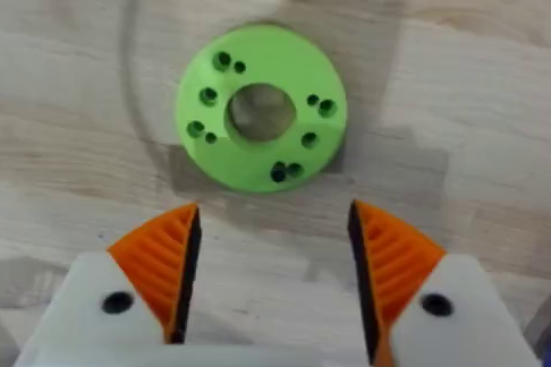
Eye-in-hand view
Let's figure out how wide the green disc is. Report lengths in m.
Around 0.086 metres, I'd say.
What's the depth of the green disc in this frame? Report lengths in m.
I'd estimate 0.200 metres.
